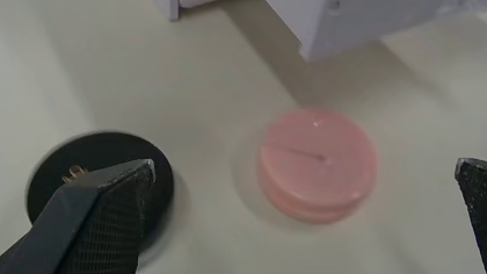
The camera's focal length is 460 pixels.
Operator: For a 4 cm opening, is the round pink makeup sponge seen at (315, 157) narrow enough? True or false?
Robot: false
